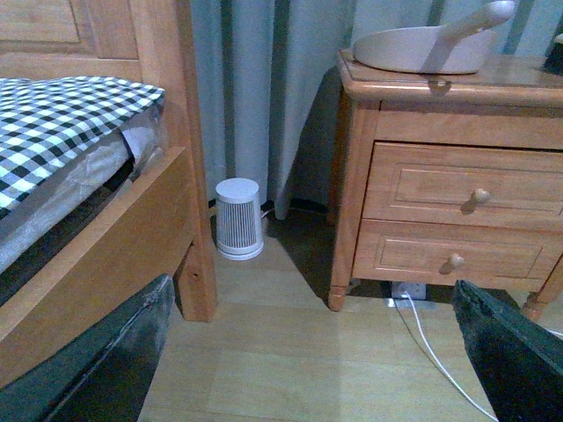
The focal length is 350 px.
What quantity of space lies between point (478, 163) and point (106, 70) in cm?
56.0

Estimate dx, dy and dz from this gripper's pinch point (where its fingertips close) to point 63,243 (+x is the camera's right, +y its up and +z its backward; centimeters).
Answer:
(-20.1, -0.3, -20.7)

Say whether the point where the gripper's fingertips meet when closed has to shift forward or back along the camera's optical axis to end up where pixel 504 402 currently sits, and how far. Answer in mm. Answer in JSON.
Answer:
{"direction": "back", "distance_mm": 22}

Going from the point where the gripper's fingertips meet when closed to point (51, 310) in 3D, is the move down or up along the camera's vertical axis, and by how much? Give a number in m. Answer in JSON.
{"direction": "down", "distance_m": 0.048}

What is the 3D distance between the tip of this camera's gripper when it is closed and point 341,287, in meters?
0.653

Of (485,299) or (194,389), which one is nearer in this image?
(485,299)

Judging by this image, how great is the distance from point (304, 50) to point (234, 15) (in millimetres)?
173

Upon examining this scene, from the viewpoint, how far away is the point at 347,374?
2.188ft

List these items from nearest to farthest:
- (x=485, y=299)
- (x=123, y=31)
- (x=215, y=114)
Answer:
1. (x=485, y=299)
2. (x=123, y=31)
3. (x=215, y=114)

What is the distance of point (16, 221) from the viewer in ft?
0.866

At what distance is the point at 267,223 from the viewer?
1.089m

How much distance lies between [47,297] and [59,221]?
3.34 inches

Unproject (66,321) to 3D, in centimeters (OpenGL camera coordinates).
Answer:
(-16.7, -8.2, -27.0)

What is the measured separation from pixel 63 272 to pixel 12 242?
0.042 metres

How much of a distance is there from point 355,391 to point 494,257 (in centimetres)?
35.2

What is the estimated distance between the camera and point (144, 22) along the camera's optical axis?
432 mm

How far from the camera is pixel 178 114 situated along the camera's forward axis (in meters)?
0.490

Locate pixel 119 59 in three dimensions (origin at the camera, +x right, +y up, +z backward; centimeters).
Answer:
(-21.2, 20.6, -45.7)

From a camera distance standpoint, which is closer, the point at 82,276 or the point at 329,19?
the point at 82,276

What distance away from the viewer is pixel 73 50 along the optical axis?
45.6 cm

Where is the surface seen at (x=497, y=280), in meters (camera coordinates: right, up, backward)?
(0.410, -0.121, -0.659)

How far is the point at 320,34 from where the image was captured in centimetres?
80.6

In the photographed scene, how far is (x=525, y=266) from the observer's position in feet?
2.084

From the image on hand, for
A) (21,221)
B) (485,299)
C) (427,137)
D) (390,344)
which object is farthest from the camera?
(390,344)

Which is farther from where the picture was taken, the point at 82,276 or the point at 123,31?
the point at 123,31

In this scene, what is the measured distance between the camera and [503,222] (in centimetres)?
59.2

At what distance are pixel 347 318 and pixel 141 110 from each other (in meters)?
0.596
